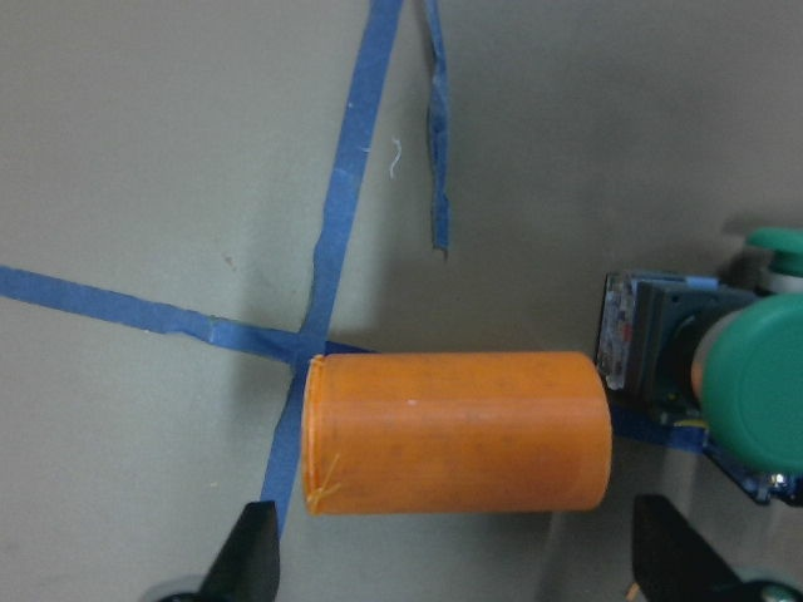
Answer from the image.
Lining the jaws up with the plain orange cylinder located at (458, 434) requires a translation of 2 mm right and 24 mm up.
